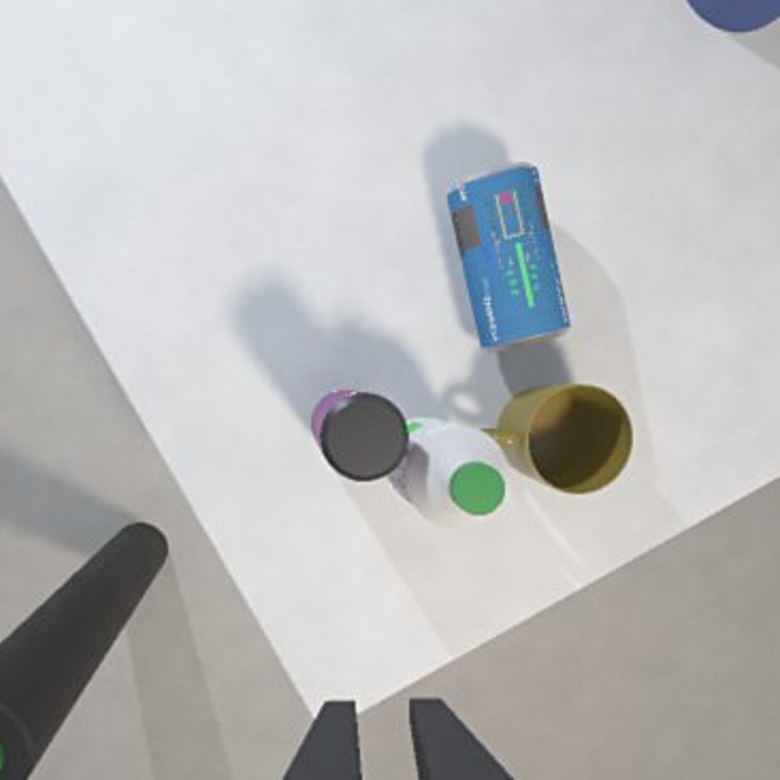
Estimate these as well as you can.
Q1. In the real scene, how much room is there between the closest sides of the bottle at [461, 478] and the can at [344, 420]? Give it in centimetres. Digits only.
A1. 0.9

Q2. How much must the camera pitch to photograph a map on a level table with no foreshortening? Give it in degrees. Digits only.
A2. 9

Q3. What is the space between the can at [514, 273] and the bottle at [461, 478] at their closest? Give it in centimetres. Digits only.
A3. 5.8

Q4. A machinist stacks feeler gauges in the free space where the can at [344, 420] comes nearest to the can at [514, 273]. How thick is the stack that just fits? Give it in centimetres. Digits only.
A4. 8.7

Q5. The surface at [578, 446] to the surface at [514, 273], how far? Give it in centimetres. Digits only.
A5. 15.8

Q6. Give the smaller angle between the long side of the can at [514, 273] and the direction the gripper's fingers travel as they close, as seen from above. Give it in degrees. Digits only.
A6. 76

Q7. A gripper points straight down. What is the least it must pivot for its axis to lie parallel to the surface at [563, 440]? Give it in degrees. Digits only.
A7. 90

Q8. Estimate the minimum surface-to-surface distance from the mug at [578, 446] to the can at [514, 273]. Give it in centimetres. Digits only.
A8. 3.4

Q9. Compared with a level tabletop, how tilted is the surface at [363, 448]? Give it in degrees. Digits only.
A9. 0

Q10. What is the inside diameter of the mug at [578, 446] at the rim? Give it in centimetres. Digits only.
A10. 7.5

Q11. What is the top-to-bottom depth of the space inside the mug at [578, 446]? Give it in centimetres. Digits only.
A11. 6.9

